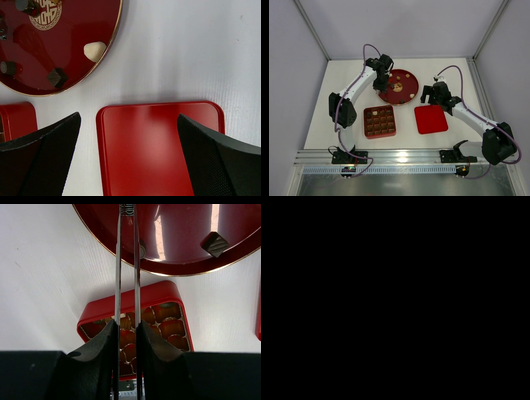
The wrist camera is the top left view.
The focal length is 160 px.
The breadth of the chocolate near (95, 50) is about 3 centimeters.
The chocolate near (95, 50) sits 24 centimeters from the camera.
